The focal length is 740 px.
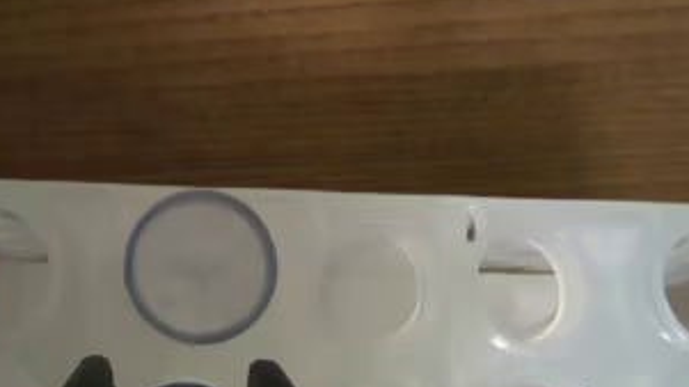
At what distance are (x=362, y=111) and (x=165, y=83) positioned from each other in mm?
61

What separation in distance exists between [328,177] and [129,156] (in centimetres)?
5.9

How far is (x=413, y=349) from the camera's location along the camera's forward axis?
0.435 feet

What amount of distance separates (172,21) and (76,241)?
0.118 meters

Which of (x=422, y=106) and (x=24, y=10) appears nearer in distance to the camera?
(x=24, y=10)

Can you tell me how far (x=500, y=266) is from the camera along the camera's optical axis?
0.141m

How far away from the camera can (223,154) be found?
216 millimetres

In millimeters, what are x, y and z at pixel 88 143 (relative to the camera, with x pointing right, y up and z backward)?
(-74, 14, -205)

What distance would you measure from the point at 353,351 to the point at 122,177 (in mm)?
103

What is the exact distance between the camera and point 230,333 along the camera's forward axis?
0.420 ft

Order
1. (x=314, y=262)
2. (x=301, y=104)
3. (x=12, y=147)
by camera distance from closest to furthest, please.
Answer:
(x=314, y=262)
(x=12, y=147)
(x=301, y=104)

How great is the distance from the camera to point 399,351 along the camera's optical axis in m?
0.133

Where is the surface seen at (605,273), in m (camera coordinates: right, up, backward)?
(0.043, -0.013, -0.141)

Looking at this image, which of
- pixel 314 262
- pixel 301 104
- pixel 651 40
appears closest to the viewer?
pixel 314 262

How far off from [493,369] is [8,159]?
0.140 m

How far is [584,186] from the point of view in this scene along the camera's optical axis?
0.813 ft

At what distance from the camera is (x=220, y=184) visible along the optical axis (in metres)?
0.214

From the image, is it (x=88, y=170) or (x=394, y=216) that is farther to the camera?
(x=88, y=170)

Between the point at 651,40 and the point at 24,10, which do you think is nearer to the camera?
the point at 24,10

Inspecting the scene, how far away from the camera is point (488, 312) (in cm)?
13.5

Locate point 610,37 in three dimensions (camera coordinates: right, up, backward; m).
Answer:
(0.084, 0.051, -0.262)

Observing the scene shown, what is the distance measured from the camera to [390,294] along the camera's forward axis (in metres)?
0.134
